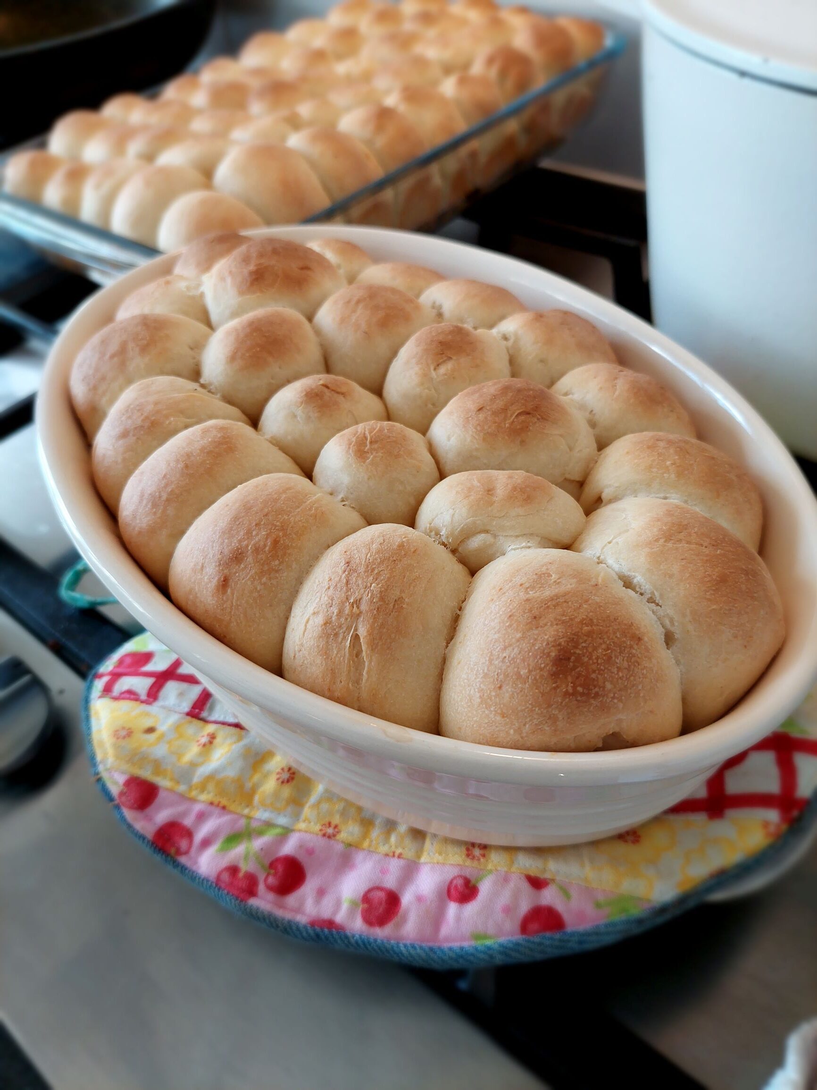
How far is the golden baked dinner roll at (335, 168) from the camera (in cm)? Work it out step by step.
Endpoints: (311, 126), (359, 188)
Physical span: about 7.2 cm
Span in the image = sqrt((359 - 311)^2 + (188 - 126)^2) = 78 px
Focal length: about 810 px
Distance from the camera = focal length * physical span / span in the image = 810 * 7.2 / 78 = 74.8 cm
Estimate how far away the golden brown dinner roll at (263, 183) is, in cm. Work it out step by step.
Endpoints: (229, 151), (319, 211)
Physical span: about 9.4 cm
Span in the image = sqrt((319 - 229)^2 + (211 - 151)^2) = 108 px
Distance from the camera = focal length * physical span / span in the image = 810 * 9.4 / 108 = 70.5 cm
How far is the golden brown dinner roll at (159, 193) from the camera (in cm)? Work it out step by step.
Endpoints: (184, 165), (121, 235)
Physical span: about 8.2 cm
Span in the image = sqrt((184 - 121)^2 + (235 - 165)^2) = 94 px
Distance from the camera = focal length * physical span / span in the image = 810 * 8.2 / 94 = 70.7 cm
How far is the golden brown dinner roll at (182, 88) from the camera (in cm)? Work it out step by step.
Endpoints: (161, 95), (203, 95)
Physical span: about 5.0 cm
Span in the image = 203 - 161 = 42 px
Distance from the camera = focal length * physical span / span in the image = 810 * 5.0 / 42 = 96.4 cm
